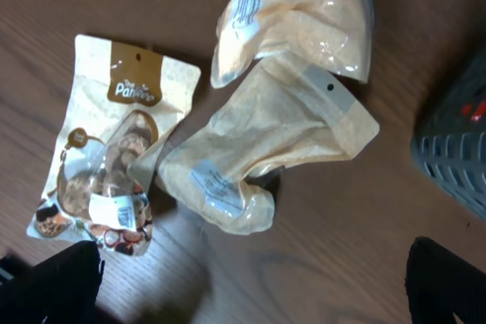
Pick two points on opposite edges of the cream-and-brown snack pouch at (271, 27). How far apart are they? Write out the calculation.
True size ≈ 16.4 cm
Edge pixels: (216, 30), (372, 23)
Apparent size = √((372 - 216)² + (30 - 23)²) = 156 px
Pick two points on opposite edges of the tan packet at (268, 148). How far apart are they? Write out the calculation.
True size ≈ 20.2 cm
Edge pixels: (203, 214), (336, 80)
Apparent size = √((336 - 203)² + (214 - 80)²) = 189 px
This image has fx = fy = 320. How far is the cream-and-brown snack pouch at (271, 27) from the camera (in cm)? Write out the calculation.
Depth = focal length × true size / apparent size = 320 × 16.4 / 156 = 33.6 cm
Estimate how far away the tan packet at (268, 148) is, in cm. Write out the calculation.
Depth = focal length × true size / apparent size = 320 × 20.2 / 189 = 34.2 cm
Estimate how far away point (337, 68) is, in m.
0.34
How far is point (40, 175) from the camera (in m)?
0.37
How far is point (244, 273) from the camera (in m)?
0.38
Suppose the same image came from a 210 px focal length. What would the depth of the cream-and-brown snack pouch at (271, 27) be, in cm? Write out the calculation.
Depth = focal length × true size / apparent size = 210 × 16.4 / 156 = 22.1 cm
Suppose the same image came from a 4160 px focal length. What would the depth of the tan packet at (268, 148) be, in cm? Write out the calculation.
Depth = focal length × true size / apparent size = 4160 × 20.2 / 189 = 444.6 cm
